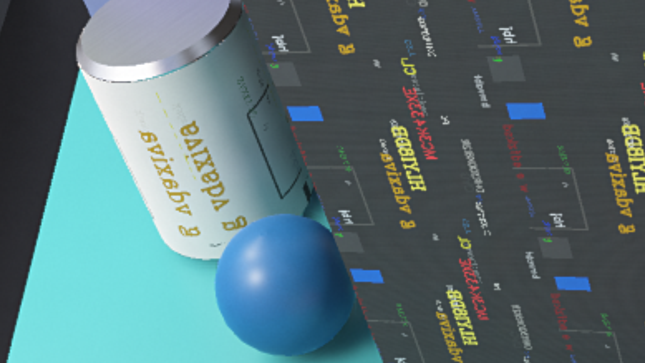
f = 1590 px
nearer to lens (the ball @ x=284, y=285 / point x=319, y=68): point x=319, y=68
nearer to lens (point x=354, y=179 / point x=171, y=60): point x=354, y=179
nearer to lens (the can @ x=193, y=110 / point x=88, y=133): the can @ x=193, y=110
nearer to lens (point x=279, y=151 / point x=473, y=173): point x=473, y=173
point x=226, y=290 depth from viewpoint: 62 centimetres
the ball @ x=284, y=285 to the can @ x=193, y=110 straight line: 9 centimetres
